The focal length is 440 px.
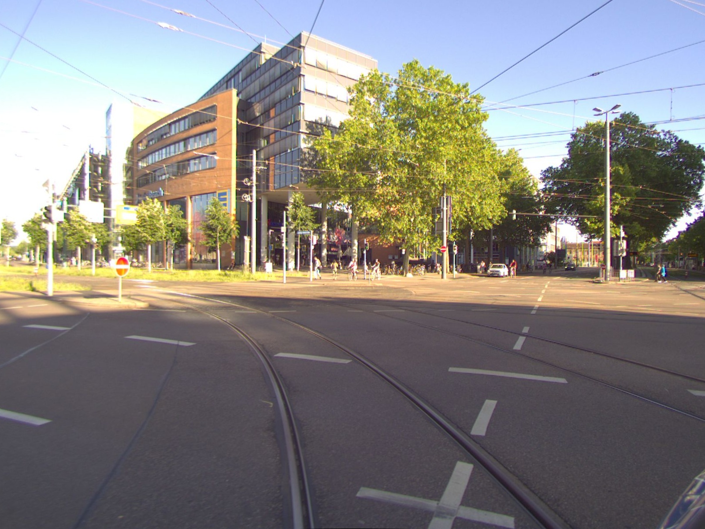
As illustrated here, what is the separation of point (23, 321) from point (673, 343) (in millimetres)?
12789

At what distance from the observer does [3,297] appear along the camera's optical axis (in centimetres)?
1373

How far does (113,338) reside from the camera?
7.39m

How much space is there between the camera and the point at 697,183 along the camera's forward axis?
2199 inches

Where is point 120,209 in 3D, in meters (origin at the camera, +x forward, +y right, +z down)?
(50.98, -26.96, -6.20)

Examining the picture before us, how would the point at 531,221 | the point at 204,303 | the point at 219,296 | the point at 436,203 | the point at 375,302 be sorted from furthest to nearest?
the point at 531,221 → the point at 436,203 → the point at 219,296 → the point at 375,302 → the point at 204,303

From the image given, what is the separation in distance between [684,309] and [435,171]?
25.7 metres

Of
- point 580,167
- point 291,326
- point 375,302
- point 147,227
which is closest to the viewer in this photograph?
point 291,326

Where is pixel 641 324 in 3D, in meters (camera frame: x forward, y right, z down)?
(10.44, 6.93, 1.39)

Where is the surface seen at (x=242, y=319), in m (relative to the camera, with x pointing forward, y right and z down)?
(10.54, -2.65, 1.27)

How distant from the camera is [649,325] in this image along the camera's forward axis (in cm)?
1021

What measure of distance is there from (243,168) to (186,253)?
49.0 ft

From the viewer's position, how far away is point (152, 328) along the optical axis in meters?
8.58

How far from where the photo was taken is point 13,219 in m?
57.4

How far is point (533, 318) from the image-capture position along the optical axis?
1156cm

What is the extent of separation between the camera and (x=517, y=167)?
70.9m

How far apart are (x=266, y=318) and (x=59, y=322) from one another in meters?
4.24

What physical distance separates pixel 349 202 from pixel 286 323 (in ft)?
111

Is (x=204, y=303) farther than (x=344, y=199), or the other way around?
(x=344, y=199)

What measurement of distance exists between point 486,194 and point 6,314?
1843 inches

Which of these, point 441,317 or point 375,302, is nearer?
point 441,317

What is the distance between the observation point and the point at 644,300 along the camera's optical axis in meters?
16.8

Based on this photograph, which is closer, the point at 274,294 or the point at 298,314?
the point at 298,314
